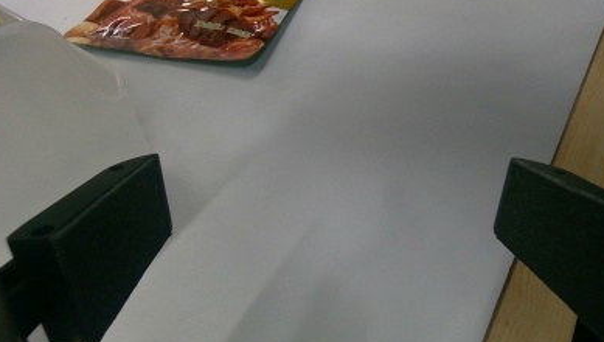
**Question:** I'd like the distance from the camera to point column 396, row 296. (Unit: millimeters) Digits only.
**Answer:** 136

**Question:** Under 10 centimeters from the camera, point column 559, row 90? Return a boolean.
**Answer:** False

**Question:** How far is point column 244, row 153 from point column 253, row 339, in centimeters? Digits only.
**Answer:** 9.6

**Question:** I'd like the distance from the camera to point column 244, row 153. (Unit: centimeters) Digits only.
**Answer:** 18.7

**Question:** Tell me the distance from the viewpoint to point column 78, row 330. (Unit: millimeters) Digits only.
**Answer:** 61

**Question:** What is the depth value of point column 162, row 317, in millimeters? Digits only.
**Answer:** 135

